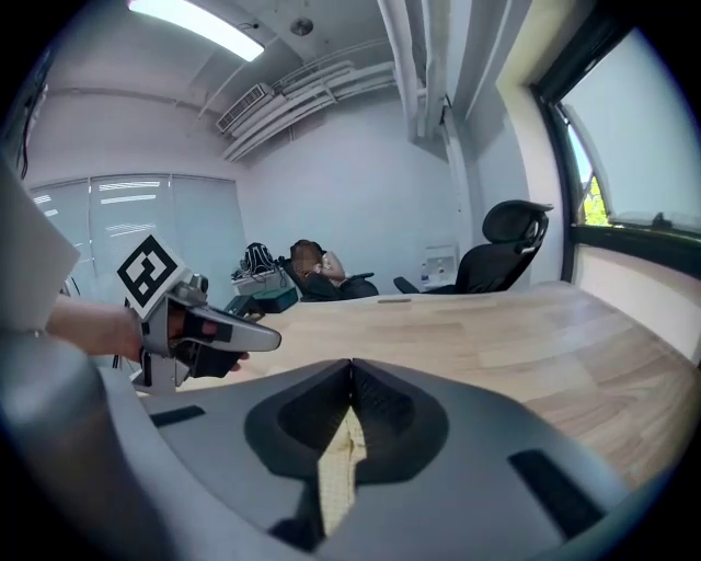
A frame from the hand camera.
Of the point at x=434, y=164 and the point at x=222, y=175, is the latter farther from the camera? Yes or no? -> Yes
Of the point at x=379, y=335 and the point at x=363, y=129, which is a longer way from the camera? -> The point at x=363, y=129 lies farther out.
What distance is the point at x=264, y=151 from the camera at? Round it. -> The camera is 2.1 metres from the point at x=264, y=151.
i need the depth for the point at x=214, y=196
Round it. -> Looks like 1.9 metres.
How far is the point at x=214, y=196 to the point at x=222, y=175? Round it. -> It's about 0.4 metres.
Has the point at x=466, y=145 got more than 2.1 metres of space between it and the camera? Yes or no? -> No
